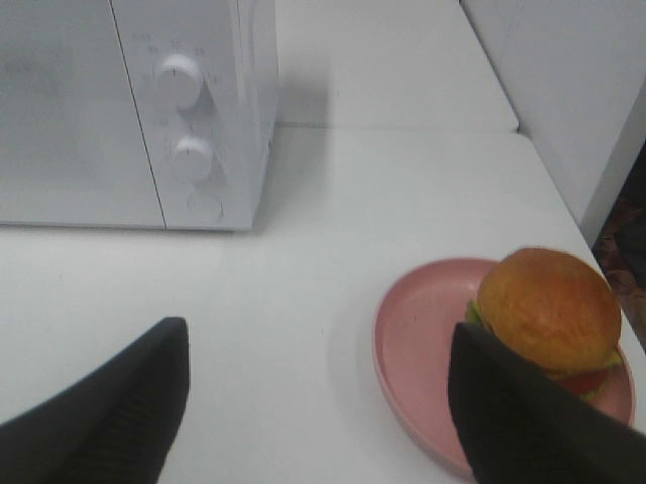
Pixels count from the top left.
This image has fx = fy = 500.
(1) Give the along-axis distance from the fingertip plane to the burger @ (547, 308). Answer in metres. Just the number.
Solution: 0.180
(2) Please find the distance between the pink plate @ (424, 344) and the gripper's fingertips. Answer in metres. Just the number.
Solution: 0.334
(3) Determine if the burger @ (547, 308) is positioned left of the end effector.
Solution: no
